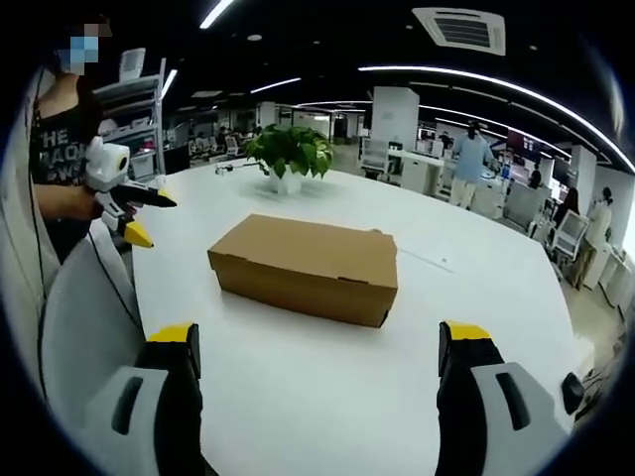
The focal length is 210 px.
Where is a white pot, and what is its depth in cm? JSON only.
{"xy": [288, 185], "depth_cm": 84.3}
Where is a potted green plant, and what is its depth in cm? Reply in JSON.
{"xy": [292, 153], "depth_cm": 73.9}
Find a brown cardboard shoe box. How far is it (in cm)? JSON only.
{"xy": [327, 272], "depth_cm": 27.7}
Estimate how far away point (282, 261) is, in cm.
29.7
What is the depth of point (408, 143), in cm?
484.3
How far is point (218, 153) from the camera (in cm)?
522.8
